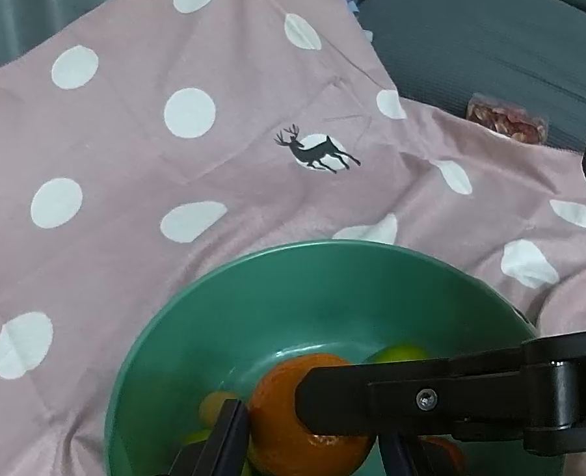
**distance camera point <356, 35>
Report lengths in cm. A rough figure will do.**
57

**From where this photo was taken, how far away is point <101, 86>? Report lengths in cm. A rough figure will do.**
46

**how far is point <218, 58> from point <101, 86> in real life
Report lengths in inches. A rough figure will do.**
6

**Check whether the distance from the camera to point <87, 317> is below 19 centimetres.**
No.

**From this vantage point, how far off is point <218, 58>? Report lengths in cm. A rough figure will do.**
50

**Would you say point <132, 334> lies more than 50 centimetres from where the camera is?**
No.

